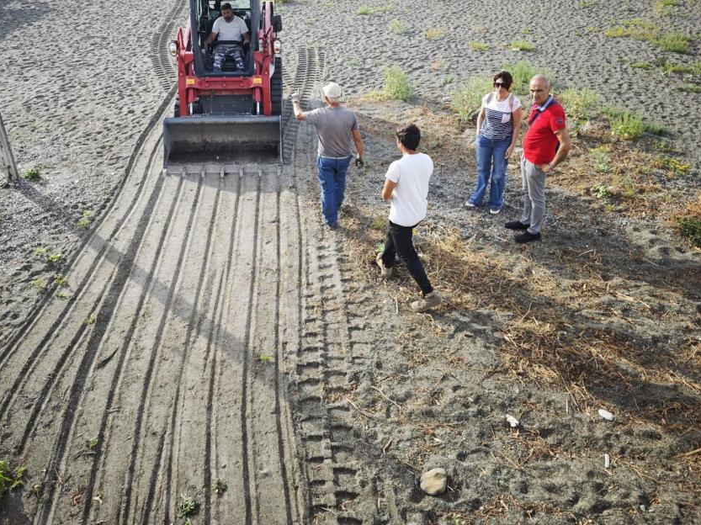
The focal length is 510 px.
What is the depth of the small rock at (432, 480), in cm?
382.8
